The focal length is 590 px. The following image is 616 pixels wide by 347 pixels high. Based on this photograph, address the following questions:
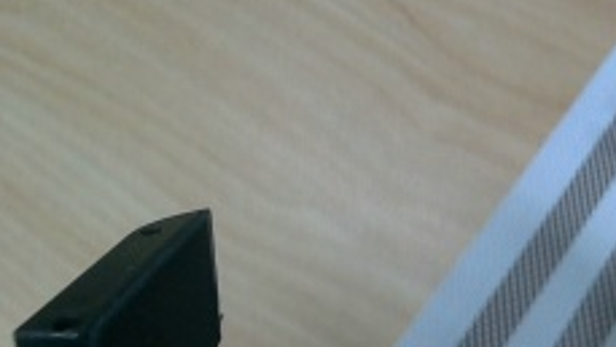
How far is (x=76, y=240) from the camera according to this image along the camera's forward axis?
7.97 inches

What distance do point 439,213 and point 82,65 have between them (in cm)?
15.2

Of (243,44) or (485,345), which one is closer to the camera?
(485,345)

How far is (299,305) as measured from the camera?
6.99 inches

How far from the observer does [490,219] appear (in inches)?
7.17

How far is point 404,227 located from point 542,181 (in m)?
0.049

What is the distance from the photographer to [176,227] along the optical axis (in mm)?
91

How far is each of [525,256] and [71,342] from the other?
0.467ft

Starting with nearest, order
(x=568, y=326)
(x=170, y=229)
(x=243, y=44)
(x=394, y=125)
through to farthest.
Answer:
(x=170, y=229) → (x=568, y=326) → (x=394, y=125) → (x=243, y=44)

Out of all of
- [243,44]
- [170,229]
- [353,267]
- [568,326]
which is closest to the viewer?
[170,229]

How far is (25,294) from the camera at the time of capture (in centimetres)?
19.4

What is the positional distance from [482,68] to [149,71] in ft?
0.418

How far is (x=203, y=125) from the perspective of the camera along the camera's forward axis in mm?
220

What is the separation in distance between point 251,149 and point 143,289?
13.7 cm

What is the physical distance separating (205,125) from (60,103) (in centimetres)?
5.8

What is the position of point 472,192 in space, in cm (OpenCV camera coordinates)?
(5.4, 0.6, 18.8)

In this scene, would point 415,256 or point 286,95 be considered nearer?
point 415,256

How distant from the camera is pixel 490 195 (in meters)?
0.187

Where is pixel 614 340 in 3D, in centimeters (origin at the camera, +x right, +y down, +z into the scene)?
(8.8, 4.8, 15.5)

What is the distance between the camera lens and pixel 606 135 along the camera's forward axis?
191 mm

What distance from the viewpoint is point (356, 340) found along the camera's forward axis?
0.169 meters

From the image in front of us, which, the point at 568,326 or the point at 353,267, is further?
the point at 353,267

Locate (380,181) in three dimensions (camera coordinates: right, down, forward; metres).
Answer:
(0.025, 0.003, 0.196)
